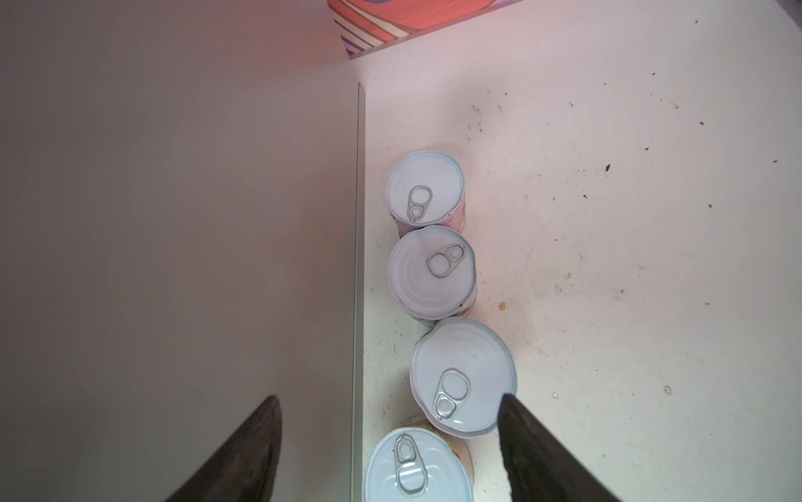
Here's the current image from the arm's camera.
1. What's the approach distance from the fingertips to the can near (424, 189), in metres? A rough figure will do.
0.19 m
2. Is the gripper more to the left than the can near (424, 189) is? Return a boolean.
True
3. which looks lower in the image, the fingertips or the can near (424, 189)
The fingertips
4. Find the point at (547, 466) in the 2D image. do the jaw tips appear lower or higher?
Higher
